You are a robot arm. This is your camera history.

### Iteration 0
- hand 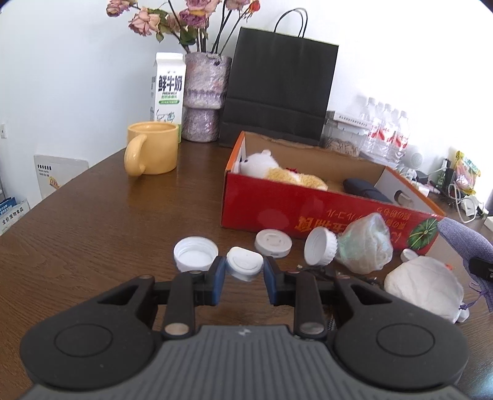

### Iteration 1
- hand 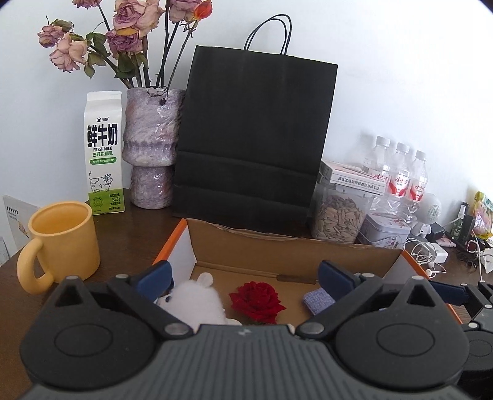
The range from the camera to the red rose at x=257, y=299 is 22.7 centimeters.
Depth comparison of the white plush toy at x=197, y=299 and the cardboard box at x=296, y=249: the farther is the cardboard box.
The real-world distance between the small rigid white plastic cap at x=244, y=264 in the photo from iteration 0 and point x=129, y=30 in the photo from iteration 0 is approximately 82.0 centimeters.
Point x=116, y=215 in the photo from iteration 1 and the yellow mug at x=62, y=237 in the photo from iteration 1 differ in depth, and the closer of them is the yellow mug at x=62, y=237 in the photo from iteration 1.
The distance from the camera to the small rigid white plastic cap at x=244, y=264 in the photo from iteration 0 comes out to 14.4 centimeters.
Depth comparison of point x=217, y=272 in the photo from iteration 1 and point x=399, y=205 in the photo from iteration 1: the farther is point x=399, y=205 in the photo from iteration 1.
